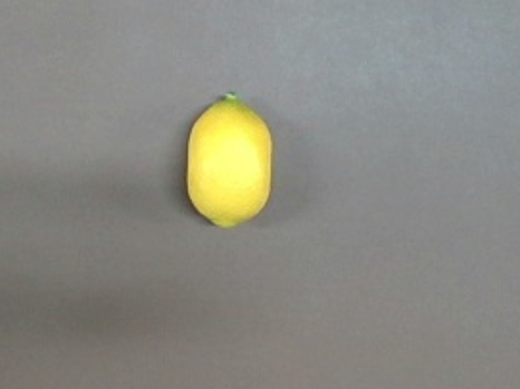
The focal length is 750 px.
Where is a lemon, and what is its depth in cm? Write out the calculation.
Location: (231, 138)
Endpoints: (229, 94), (229, 227)
Size in the image = 227 - 94 = 133 px
Actual size ≈ 8.9 cm
Distance from the camera = focal length · actual size / size in the image = 750 · 8.9 / 133 = 50.2 cm
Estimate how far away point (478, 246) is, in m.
0.54
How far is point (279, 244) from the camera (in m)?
0.55
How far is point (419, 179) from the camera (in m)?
0.54
